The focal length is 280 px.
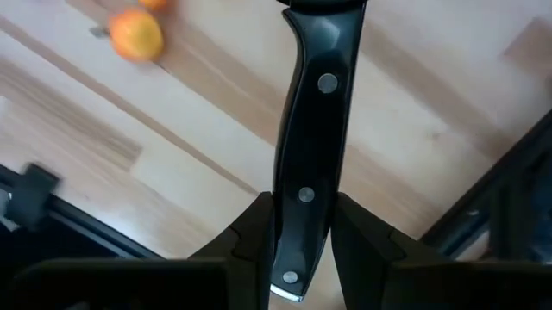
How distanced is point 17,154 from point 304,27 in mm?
261

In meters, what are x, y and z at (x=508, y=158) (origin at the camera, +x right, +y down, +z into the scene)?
(0.171, 0.001, 0.205)

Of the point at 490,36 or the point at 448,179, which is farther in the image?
the point at 448,179

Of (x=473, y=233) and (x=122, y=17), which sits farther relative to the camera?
(x=473, y=233)

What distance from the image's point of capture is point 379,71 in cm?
19.8

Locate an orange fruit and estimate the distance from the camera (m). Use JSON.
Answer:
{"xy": [136, 34], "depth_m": 0.172}

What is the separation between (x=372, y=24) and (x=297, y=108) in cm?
14.3

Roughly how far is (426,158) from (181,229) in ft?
0.68

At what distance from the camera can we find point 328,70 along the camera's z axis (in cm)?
7.9

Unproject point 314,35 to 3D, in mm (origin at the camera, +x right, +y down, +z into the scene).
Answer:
(10, -33, 76)

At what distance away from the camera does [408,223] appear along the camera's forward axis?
232 mm

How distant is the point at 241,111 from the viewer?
0.683 ft

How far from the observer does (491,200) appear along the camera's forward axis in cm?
20.2

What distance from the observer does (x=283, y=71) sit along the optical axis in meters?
0.20

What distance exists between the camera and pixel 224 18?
0.19 metres

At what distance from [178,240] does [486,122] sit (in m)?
0.26

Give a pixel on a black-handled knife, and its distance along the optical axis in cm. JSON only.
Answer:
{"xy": [312, 129], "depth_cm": 8.5}

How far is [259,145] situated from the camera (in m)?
0.21

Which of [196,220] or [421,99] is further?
[196,220]
